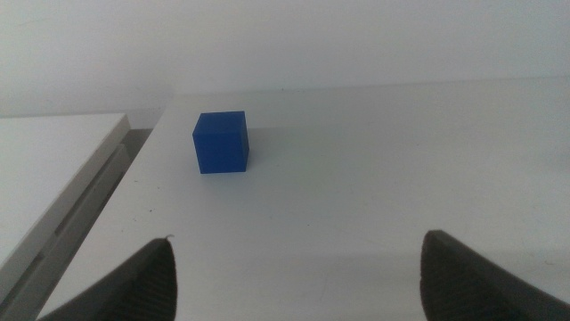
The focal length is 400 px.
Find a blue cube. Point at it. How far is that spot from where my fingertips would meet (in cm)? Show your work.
Where the fingertips would meet: at (298, 266), depth ≈ 11.9 cm
Blue cube: at (220, 130), depth ≈ 40.9 cm
Forward = object depth - fingertip depth = 40.9 - 11.9 = 29.0 cm
Right of the fingertips ≈ -6.9 cm
Down from the fingertips ≈ -6.2 cm
Total distance = √(forward² + right² + down²) = √(29.0² + (-6.9)² + (-6.2)²) = 30.4 cm
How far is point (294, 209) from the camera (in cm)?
37.9
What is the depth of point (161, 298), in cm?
10.7
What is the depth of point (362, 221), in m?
0.361
